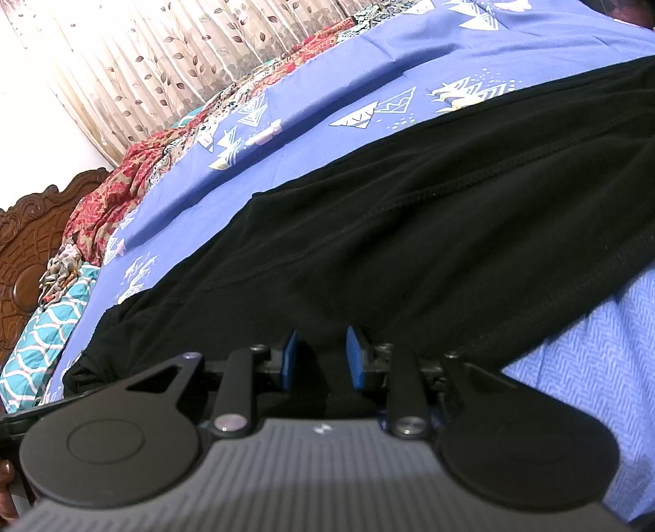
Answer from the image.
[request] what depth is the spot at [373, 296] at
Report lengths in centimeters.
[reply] 14.9 centimeters
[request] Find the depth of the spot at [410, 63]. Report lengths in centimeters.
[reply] 43.3 centimeters
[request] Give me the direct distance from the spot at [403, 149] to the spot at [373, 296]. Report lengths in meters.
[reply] 0.139 meters
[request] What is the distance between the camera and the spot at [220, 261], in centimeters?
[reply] 28.9 centimeters
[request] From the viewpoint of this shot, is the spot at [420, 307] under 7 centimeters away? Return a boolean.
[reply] false
